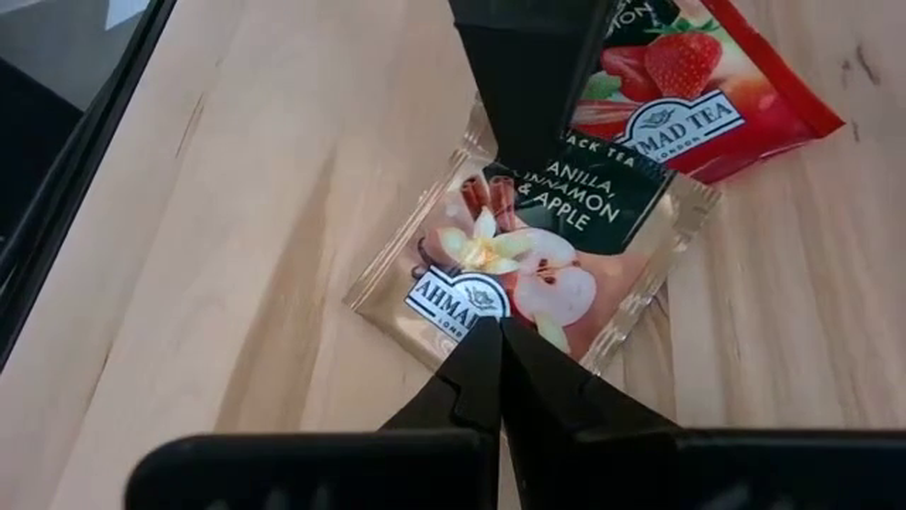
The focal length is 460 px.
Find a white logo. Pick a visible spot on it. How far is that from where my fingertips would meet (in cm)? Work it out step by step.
Where the fingertips would meet: pixel (506, 334), depth ≈ 10.9 cm
White logo: pixel (463, 298), depth ≈ 10.3 cm
Ahead = object depth - fingertip depth = 10.3 - 10.9 = -0.6 cm
Right of the fingertips ≈ -1.0 cm
Down from the fingertips ≈ -0.9 cm
Total distance = sqrt(ahead^2 + right^2 + down^2) = sqrt((-0.6)^2 + (-1.0)^2 + (-0.9)^2) = 1.5 cm
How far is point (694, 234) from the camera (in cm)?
9.8
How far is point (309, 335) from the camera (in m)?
0.115
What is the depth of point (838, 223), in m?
0.093
